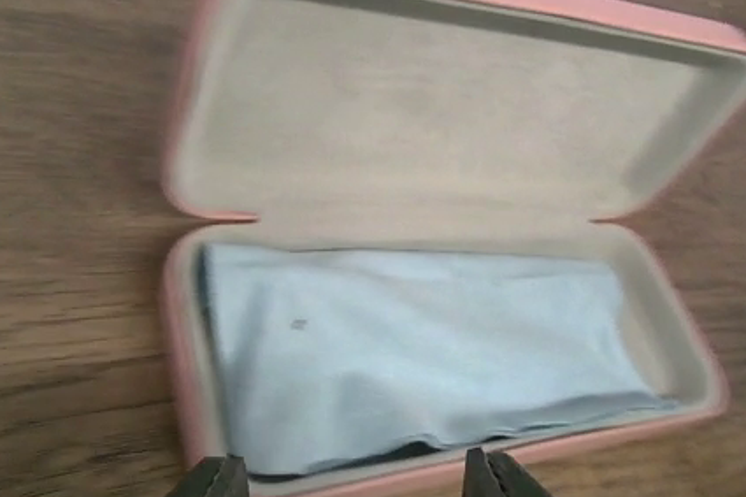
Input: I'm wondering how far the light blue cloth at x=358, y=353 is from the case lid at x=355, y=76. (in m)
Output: 0.067 m
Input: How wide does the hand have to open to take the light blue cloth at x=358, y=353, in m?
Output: 0.053 m
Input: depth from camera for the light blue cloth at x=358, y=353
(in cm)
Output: 17.0 cm
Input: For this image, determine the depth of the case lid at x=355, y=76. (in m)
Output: 0.164 m
